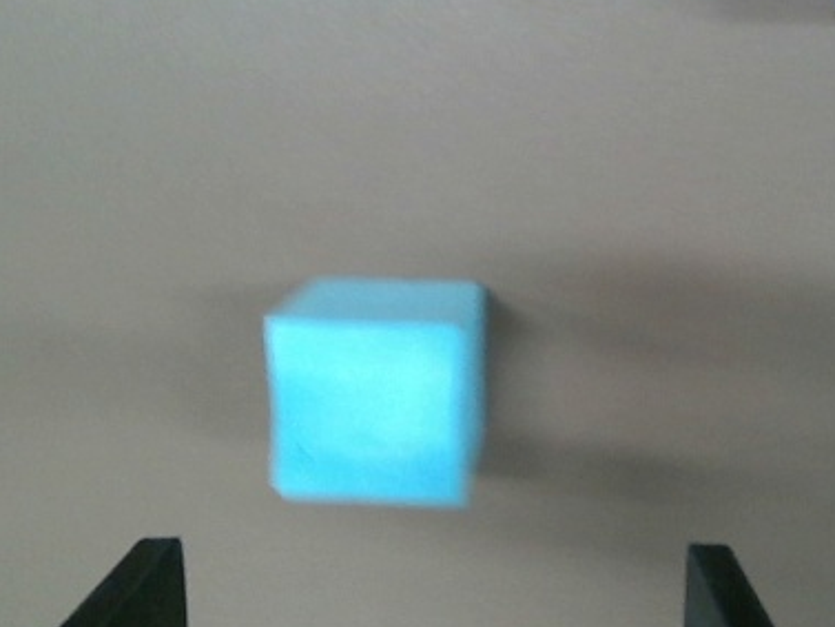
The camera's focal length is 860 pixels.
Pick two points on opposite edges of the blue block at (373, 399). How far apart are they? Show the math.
Real size ≈ 8.0 cm
Edges: (371, 501), (376, 279)
Size in the image = √((376 - 371)² + (501 - 279)²) = 222 px
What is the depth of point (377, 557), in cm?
35.0
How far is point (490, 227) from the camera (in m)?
0.320
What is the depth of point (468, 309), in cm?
28.9
